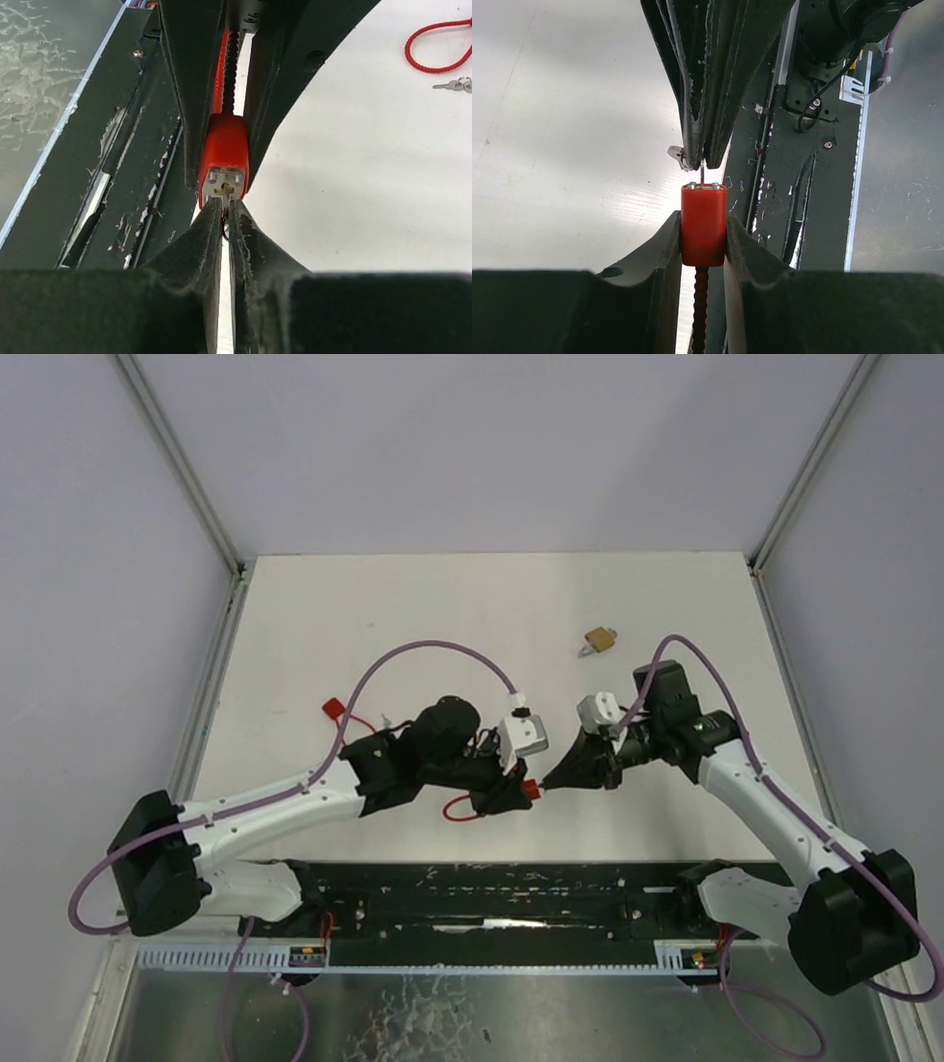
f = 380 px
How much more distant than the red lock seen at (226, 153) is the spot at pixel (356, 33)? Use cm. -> 30.7
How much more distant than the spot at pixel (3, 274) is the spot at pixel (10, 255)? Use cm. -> 30.0
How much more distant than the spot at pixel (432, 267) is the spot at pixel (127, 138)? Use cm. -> 6.7
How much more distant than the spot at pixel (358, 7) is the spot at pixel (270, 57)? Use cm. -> 3.2
